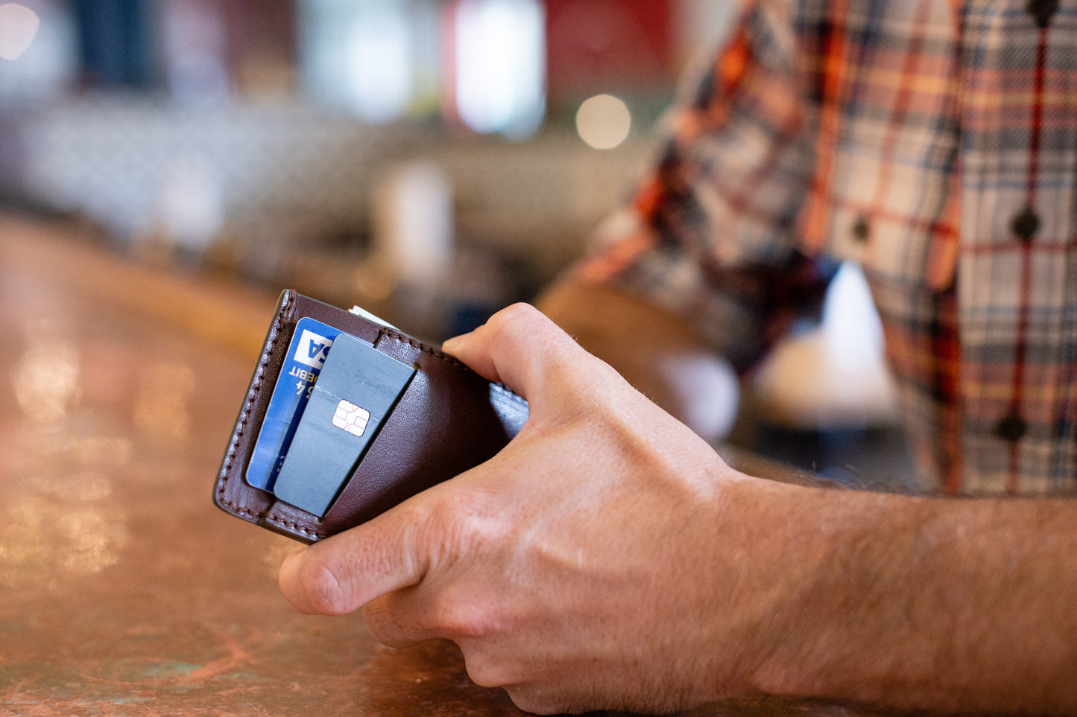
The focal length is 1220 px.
Relative to the camera, point 410,371 sits at a depth of 14.5 inches.
Relative to the camera, the gray credit card seen at 339,422 sits at a depth of 14.3 inches.
Relative to the camera, the brown leather wallet sits at a depth of 14.5 inches.
Relative to the camera, point 736,590 sits at a depth of 13.2 inches.
